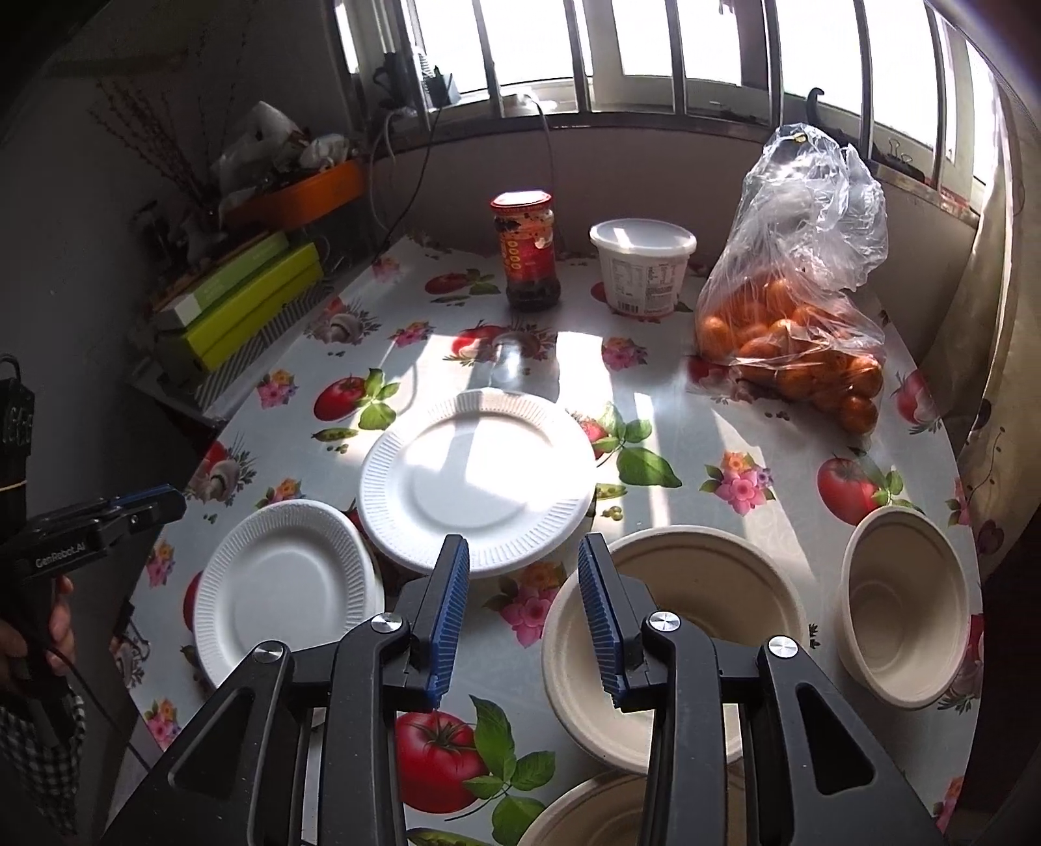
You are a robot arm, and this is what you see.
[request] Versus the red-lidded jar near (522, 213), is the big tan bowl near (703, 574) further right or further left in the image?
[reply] right
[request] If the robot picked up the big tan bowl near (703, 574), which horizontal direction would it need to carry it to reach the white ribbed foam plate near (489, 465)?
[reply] left
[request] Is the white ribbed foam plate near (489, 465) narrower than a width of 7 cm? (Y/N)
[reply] N
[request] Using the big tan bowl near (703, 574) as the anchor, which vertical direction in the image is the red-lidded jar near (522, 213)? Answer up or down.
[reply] up
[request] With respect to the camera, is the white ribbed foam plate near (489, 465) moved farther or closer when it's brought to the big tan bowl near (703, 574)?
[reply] closer
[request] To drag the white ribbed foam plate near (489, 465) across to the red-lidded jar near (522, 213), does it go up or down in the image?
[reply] up
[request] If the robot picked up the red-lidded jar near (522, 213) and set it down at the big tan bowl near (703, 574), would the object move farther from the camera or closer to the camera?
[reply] closer
